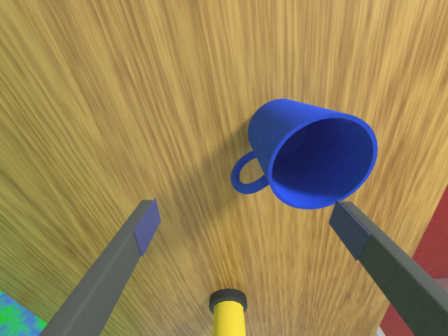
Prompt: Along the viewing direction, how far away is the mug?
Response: I'd say 204mm.

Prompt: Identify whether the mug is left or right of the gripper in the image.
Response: From what I can see, right.

